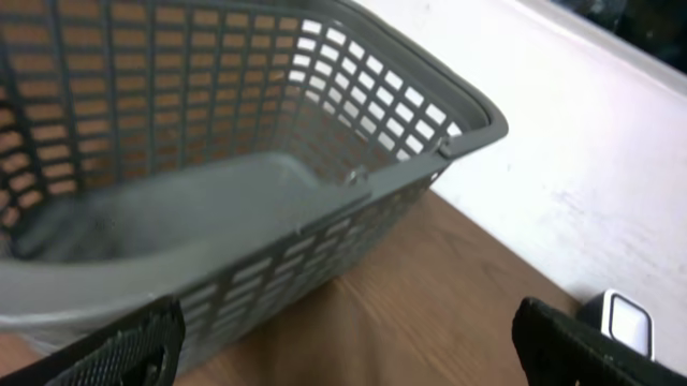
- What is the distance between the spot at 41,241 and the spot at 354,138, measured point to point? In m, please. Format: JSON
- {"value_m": 0.369}
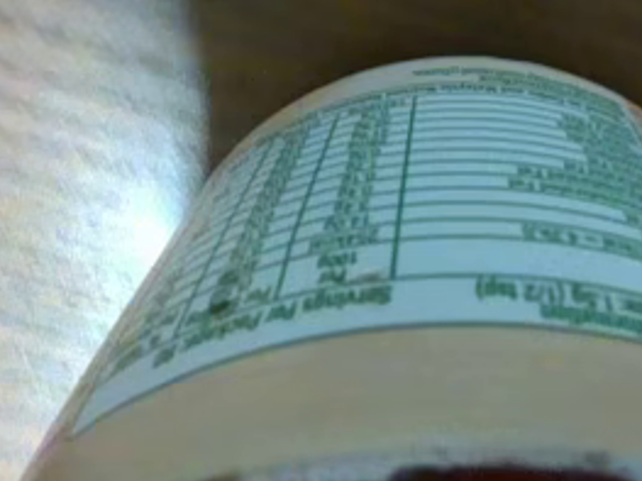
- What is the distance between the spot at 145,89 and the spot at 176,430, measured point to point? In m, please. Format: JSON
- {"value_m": 0.050}
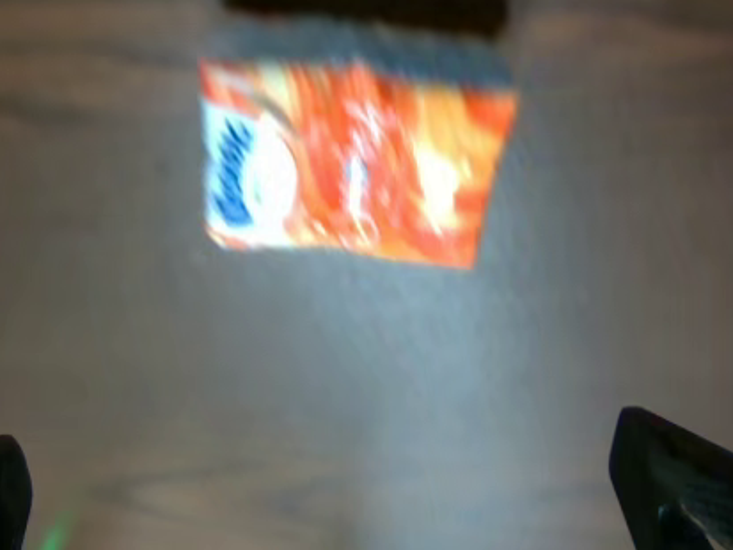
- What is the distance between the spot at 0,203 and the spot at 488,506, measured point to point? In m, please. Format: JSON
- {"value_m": 0.246}
